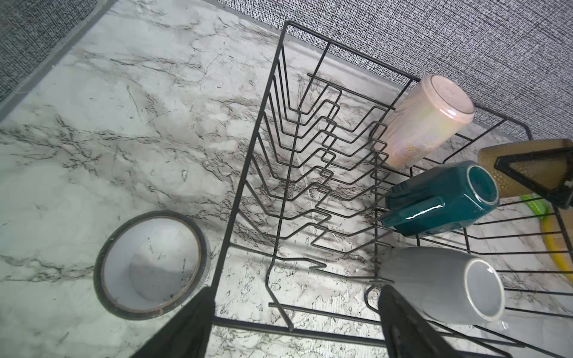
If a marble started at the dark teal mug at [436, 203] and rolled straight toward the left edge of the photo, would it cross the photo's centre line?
yes
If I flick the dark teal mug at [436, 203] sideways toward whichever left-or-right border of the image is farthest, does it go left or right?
left
